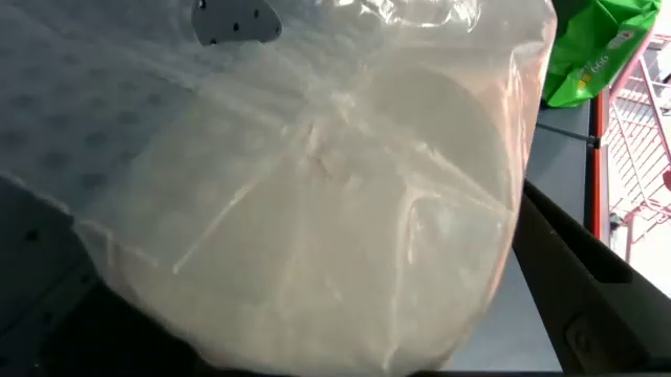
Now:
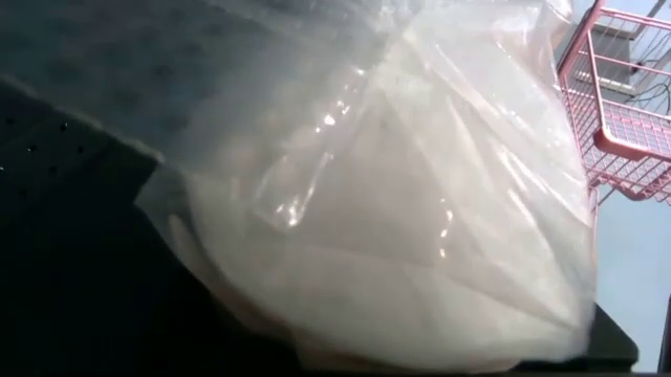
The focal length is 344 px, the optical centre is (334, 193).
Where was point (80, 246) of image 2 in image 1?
out of view
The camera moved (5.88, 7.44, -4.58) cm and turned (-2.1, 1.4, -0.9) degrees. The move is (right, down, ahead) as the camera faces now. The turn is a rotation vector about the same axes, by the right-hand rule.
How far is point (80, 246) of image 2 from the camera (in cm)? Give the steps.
Match in image 1: out of view, so can't triangulate
Depth by eye ≈ 24.8 cm
